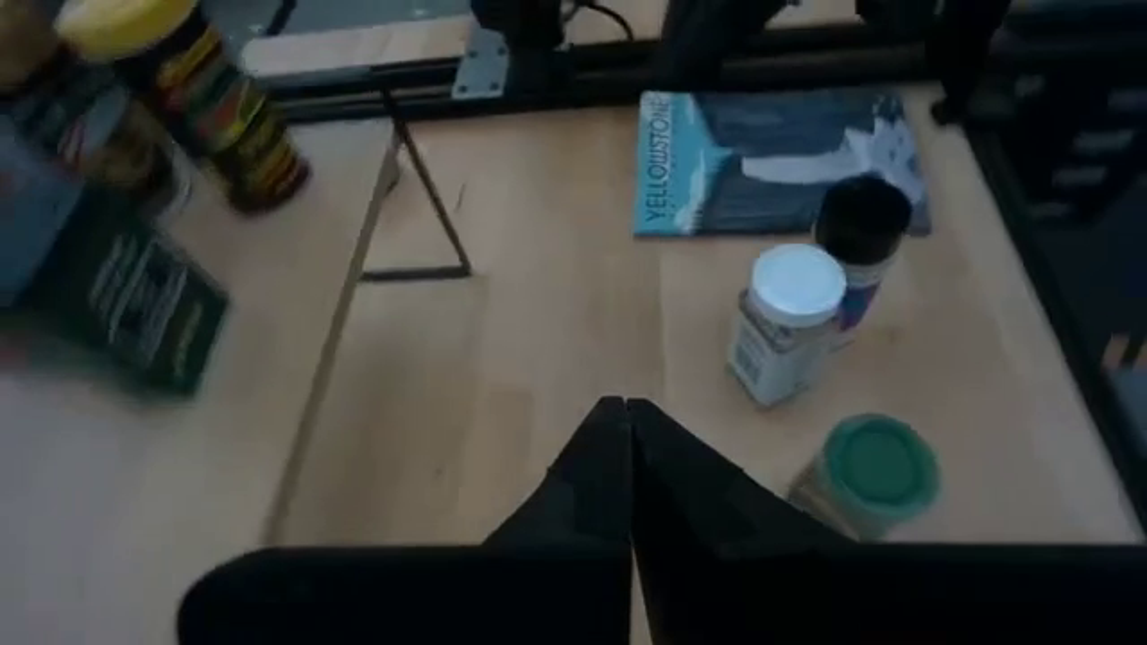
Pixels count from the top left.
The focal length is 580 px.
Teleop here, how wide is the white-lidded jar at pixel [791, 298] so I can set the jaws? (Unit: cm)
Answer:
5.0
Along the viewing direction, how far away is the green-lidded jar at pixel [866, 486]? (Unit: cm)
Answer:
23.1
